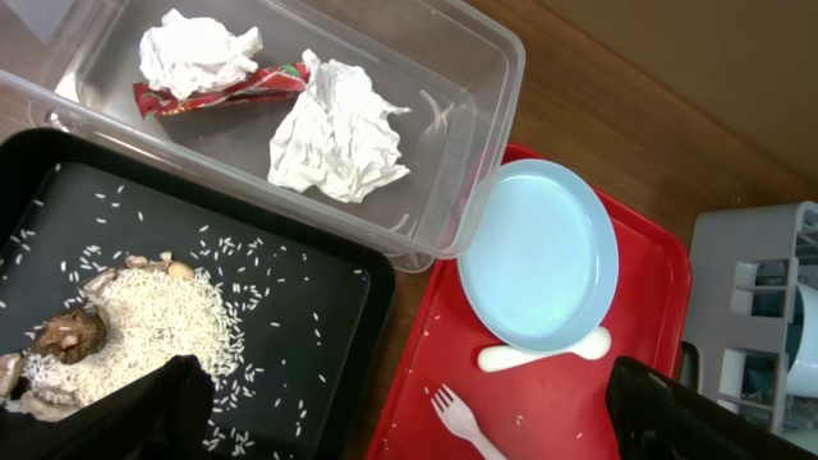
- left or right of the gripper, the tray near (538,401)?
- Right.
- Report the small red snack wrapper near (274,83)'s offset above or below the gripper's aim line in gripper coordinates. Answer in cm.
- Up by 3.4 centimetres.
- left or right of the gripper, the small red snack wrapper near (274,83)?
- Left.
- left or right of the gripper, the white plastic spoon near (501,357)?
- Right.
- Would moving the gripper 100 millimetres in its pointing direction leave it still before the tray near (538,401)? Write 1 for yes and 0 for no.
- 1
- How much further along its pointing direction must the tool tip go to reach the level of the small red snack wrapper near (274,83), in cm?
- 27.1 centimetres.
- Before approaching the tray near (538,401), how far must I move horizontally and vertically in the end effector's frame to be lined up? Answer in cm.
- Right by 12.4 centimetres, then down by 24.8 centimetres.
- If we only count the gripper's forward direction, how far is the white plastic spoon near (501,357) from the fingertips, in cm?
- 22.0 centimetres.
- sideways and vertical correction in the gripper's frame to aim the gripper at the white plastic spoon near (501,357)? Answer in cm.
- Right by 8.5 centimetres, then down by 19.9 centimetres.
